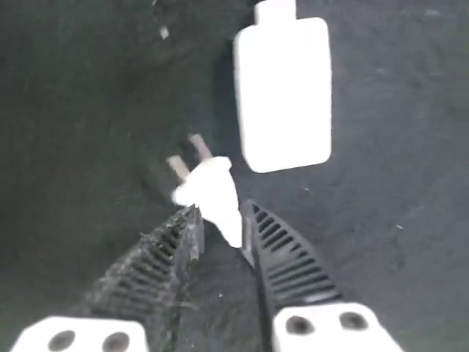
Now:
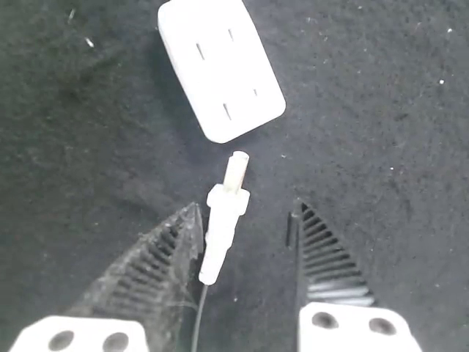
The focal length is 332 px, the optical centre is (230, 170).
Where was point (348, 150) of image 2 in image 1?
[366, 201]
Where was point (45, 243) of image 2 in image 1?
[69, 204]
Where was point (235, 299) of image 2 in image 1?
[219, 296]
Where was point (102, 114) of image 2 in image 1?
[155, 104]
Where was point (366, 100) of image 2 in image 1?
[401, 161]
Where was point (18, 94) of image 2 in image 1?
[81, 63]
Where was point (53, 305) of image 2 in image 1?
[61, 258]
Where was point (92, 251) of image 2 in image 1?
[108, 223]
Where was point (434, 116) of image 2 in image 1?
[456, 193]
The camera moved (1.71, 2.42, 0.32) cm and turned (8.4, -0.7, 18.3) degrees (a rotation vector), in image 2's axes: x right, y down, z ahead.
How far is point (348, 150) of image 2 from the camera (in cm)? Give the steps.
Same point in image 1: (366, 201)
Lens distortion: small
Without the rotation = (366, 201) rotated by (-8.4, 0.7, -18.3) degrees = (383, 204)
Shift in y = 204 − 150 = 54 px
Pixels from centre = 204 − 170 = 34 px
Depth = (focal length × move down − pixels from centre × move ahead) ÷ shift = (332 × 2.42 − 34 × 0.32) ÷ 54 = (803.44 − 10.88) ÷ 54 = 792.56 ÷ 54 = 14.7 cm
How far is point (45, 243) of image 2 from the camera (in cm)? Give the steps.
Same point in image 1: (69, 204)
Lens distortion: small
Without the rotation = (69, 204) rotated by (-8.4, 0.7, -18.3) degrees = (95, 304)
Shift in y = 304 − 243 = 61 px
Pixels from centre = 304 − 170 = 134 px
Depth = (focal length × move down − pixels from centre × move ahead) ÷ shift = (332 × 2.42 − 134 × 0.32) ÷ 61 = (803.44 − 42.88) ÷ 61 = 760.56 ÷ 61 = 12.5 cm
